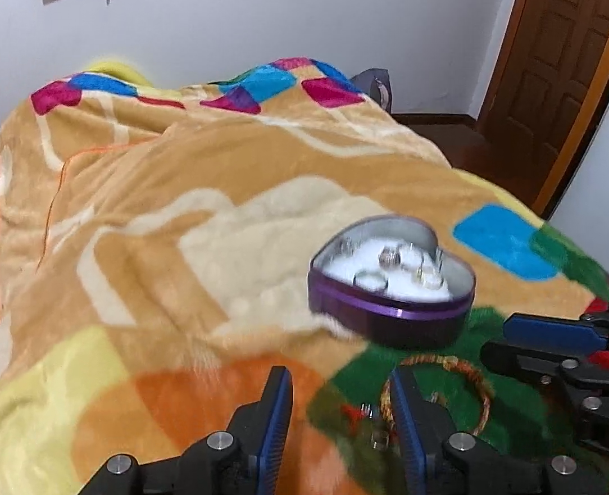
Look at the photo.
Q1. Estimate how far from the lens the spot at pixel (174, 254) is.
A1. Maybe 23.9 cm.

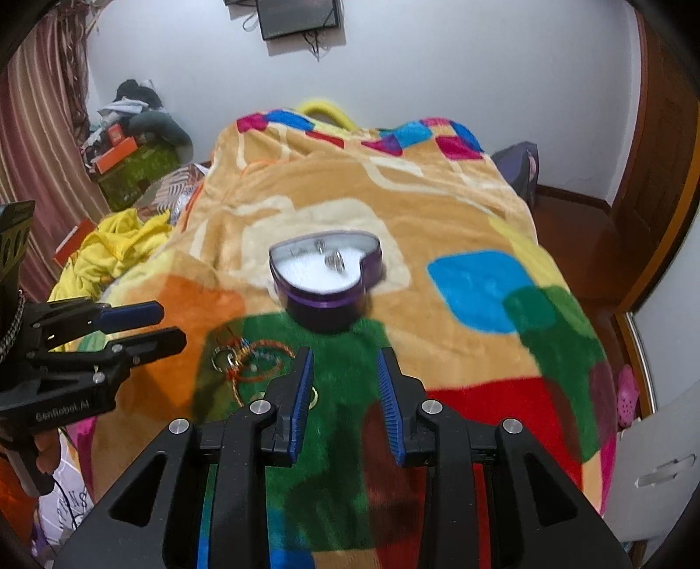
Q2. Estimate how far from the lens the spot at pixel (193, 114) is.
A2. Maybe 124.2 cm.

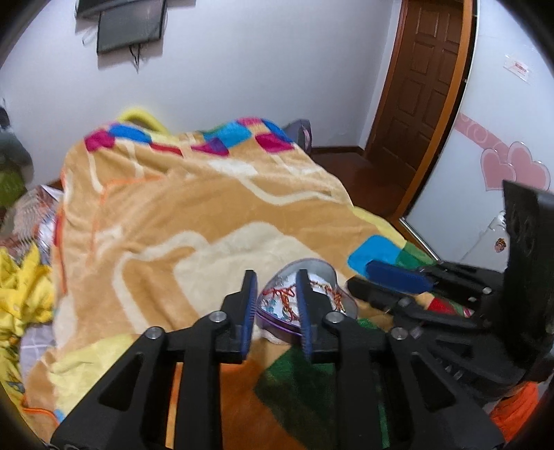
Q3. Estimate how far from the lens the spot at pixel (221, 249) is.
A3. Maybe 26.7 cm.

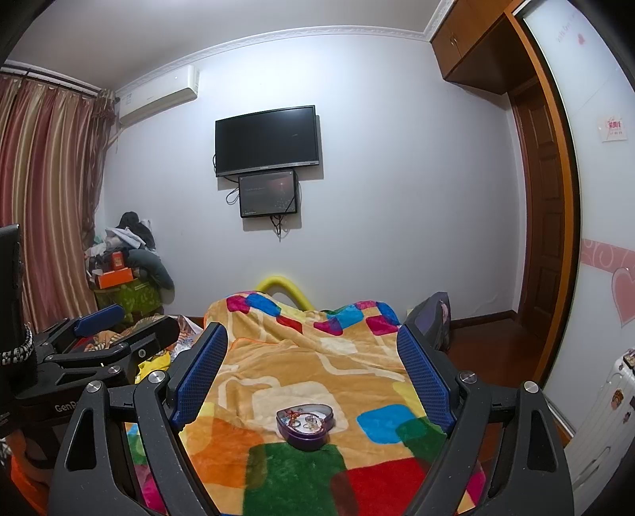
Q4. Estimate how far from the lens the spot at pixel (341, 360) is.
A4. Maybe 57.5 cm.

